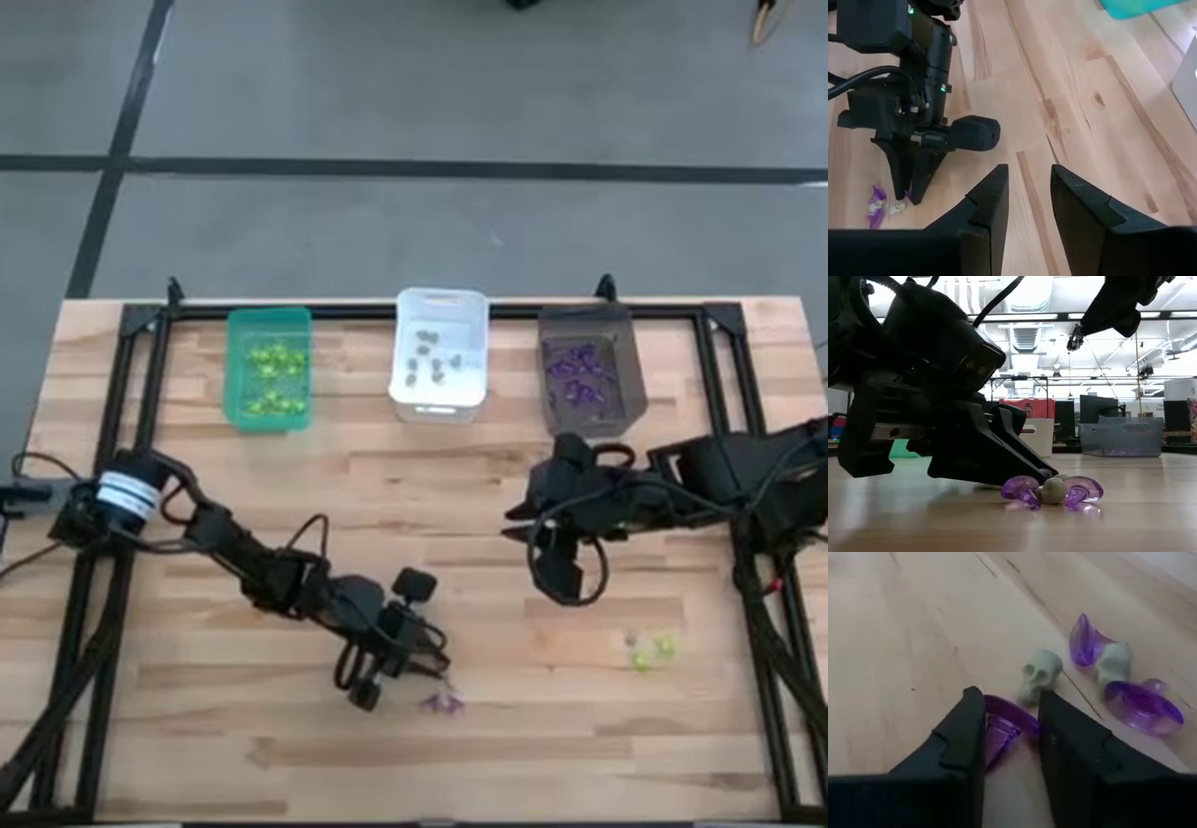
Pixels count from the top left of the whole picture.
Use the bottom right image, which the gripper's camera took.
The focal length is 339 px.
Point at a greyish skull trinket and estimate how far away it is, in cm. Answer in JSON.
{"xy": [1042, 672], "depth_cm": 11.5}
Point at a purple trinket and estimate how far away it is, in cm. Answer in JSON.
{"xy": [1003, 729], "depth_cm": 10.5}
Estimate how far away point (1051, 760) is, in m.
0.081
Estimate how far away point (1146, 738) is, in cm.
10.5
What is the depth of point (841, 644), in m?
0.135
